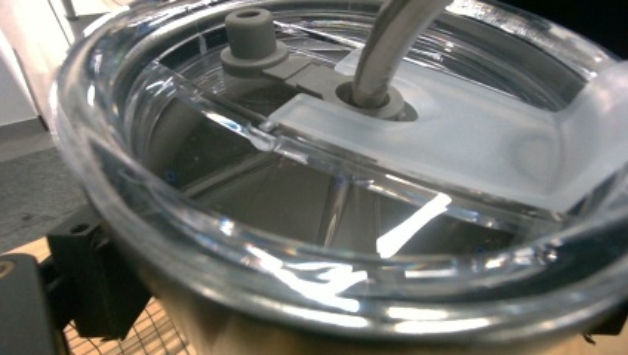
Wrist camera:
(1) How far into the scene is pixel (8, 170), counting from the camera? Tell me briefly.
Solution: The camera sees pixel (8, 170) at a depth of 118.7 cm.
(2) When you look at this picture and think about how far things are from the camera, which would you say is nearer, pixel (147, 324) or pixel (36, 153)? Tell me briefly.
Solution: Weighing pixel (147, 324) against pixel (36, 153) for camera distance, the nearer is pixel (147, 324).
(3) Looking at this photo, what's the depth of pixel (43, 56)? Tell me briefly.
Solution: The depth of pixel (43, 56) is 167.8 cm.
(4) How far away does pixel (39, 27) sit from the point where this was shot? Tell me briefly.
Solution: The z-distance from the camera to pixel (39, 27) is 149.6 cm.
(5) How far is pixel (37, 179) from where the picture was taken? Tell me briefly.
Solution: The range from the camera to pixel (37, 179) is 117.1 cm.
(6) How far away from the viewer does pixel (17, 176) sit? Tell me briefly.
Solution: From the viewpoint of this photo, pixel (17, 176) is 116.9 cm away.
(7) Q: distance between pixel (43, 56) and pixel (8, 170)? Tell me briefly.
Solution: Pixel (8, 170) lies at a distance from pixel (43, 56) of about 83.4 cm.
